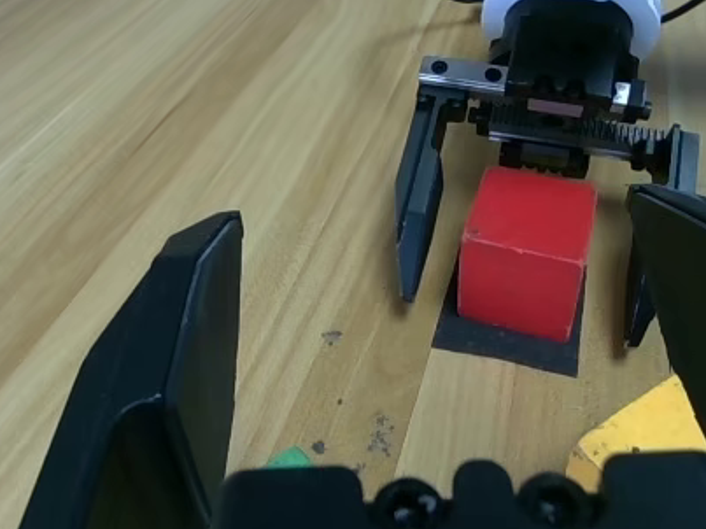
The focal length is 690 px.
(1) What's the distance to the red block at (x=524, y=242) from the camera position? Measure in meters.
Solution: 0.222 meters
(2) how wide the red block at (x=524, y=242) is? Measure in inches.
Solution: 1.5 inches
